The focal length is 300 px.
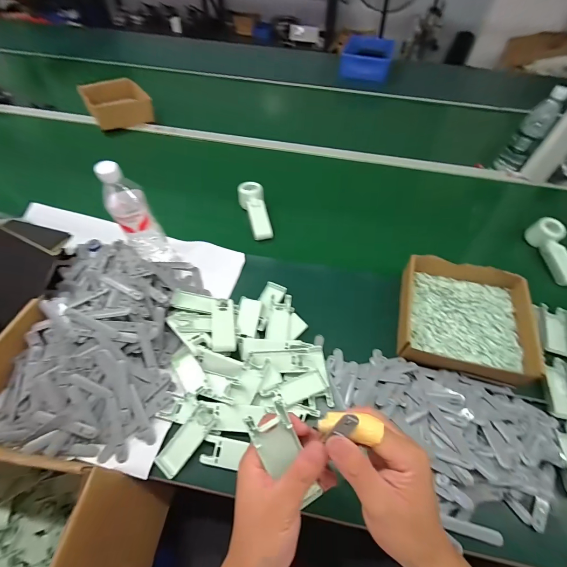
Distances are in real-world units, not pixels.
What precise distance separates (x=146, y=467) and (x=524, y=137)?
1.226 meters

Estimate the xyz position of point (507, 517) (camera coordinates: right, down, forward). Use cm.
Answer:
(31.6, 33.1, 40.9)

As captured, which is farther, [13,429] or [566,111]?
[566,111]

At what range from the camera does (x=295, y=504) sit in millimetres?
245

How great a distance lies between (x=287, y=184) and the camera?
4.561 ft

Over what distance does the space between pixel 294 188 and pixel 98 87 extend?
0.802 meters

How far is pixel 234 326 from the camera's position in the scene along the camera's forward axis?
53.9cm

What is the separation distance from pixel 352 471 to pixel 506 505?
360 millimetres

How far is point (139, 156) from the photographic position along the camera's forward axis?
119.3cm

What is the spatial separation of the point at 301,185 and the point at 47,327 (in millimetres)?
1147

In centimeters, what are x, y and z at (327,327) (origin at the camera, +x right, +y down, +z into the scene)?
(9.0, 8.8, 59.6)

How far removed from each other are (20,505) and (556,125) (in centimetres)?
160.9

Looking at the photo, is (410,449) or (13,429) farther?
(13,429)

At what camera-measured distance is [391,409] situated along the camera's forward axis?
1.464ft

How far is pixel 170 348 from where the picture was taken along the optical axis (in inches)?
20.96

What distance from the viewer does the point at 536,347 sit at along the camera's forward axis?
489 mm

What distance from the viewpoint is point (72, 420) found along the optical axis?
450mm

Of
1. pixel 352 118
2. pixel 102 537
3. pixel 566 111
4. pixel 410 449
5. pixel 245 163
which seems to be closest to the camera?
pixel 410 449

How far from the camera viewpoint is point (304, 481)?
0.811 feet

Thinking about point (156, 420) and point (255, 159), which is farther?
point (255, 159)

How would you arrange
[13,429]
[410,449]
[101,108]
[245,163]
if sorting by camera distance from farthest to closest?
[245,163] → [101,108] → [13,429] → [410,449]

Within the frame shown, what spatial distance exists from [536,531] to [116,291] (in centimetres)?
72.6

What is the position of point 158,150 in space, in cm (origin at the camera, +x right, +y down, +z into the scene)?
(-48.9, -52.2, 119.6)
